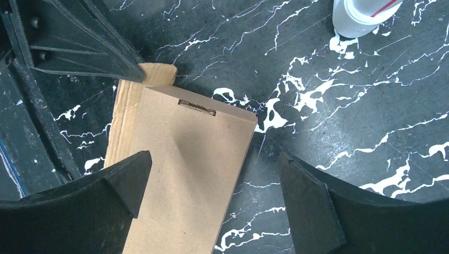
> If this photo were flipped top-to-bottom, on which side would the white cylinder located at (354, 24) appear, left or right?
right
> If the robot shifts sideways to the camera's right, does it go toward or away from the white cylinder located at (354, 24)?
toward
